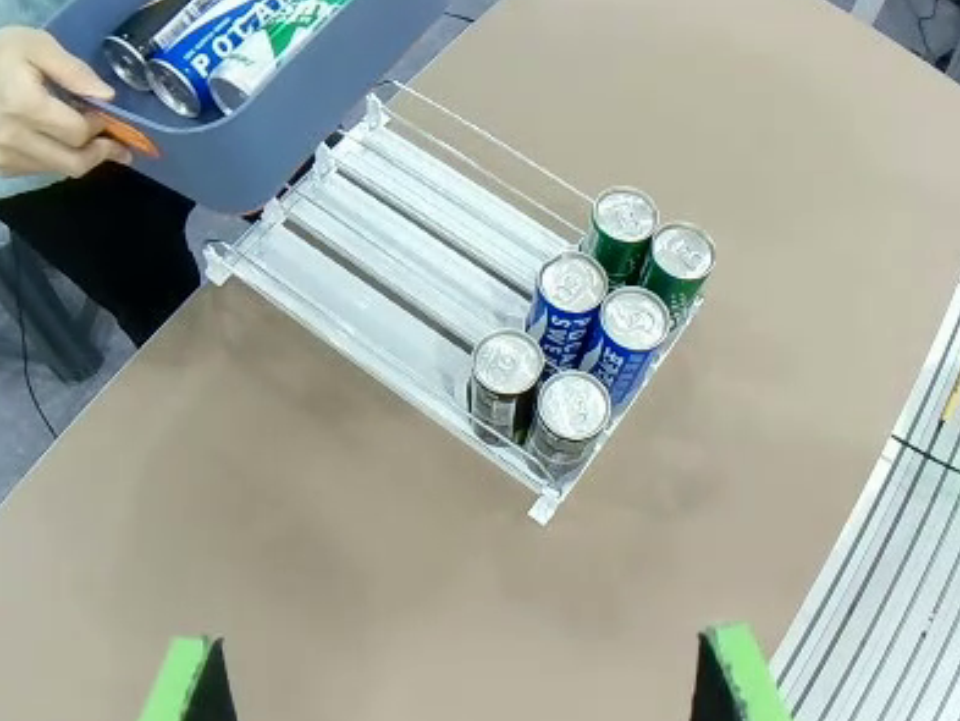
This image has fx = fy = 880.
### Taking the dark can near (506, 360) as the reference point, is the blue bin near (235, 160) to the right or to the left in the picture?
left

### In camera-relative terms, what left/right, up/down and forward/back movement carries the blue bin near (235, 160) to the position of the blue beverage can near (572, 282)? I need it in centimetres.
right by 23.4; down by 7.9; forward by 6.1

### Quick one: the dark can near (506, 360) narrower than 2 cm? Return a boolean.
false

### To get the dark can near (506, 360) to the blue bin near (235, 160), which way does it have to go in the frame: down or up?
up

